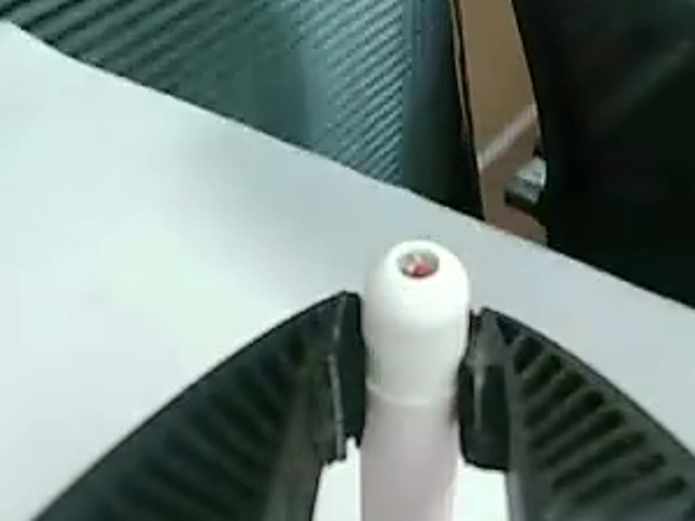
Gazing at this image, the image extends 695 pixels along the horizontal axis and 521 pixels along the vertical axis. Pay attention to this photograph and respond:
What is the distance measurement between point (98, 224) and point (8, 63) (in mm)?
193

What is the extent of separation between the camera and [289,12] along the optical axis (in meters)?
1.08

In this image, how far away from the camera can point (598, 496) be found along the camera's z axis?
9.9 centimetres

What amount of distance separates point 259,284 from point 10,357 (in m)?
0.12

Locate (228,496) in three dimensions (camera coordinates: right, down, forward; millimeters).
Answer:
(-10, 21, 99)

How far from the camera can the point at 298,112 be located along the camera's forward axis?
1.16m

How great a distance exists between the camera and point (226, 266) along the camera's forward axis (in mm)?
580

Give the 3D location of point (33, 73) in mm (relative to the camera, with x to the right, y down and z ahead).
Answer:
(-210, -127, 726)

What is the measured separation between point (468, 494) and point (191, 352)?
159mm

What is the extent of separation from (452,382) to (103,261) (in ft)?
1.55

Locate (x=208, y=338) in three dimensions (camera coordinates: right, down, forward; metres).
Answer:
(-0.069, 0.038, 0.544)

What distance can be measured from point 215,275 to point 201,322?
33 mm

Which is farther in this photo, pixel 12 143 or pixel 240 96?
pixel 240 96

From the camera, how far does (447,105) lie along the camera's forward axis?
136.0 centimetres

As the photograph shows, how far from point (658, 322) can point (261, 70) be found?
2.114ft

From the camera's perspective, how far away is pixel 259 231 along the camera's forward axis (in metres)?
0.60

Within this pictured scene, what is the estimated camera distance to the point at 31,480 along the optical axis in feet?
1.61

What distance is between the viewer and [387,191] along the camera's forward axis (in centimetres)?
61.4

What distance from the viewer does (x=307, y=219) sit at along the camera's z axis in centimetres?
60.2
